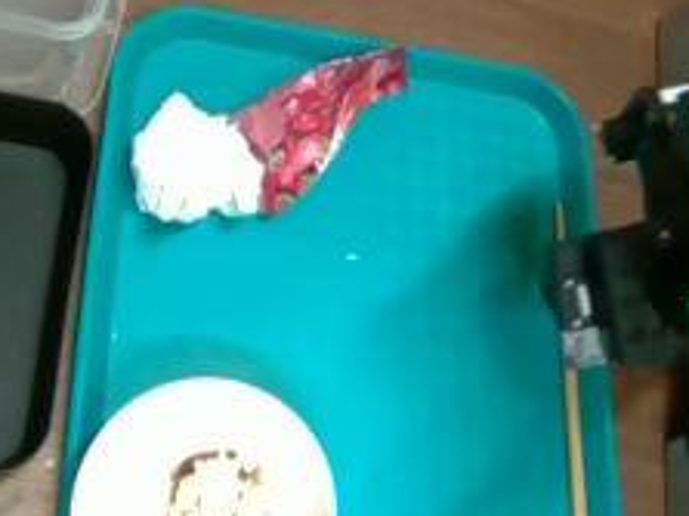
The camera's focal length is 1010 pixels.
Depth order question: does pixel (678, 279) come after pixel (455, 375) going away from the camera? Return a boolean.
Answer:
false
distance from camera to pixel (375, 443)? In mm, please. Leave out the unit.
Answer:
550
Find the depth of pixel (304, 50). In mm, please. Leave out the unit.
Answer:
605
What's the camera's distance to pixel (325, 384)? In mm, please. Leave out the unit.
Answer:
552
distance camera pixel (486, 10)
In mm, please. Leave out the unit.
Answer:
670
What is the depth value of pixel (78, 267)? In mm, please. Leave out the unit.
Answer:
517
Pixel (678, 279) from pixel (304, 50), distance? In mm, please. Leave out the unit.
Answer:
266
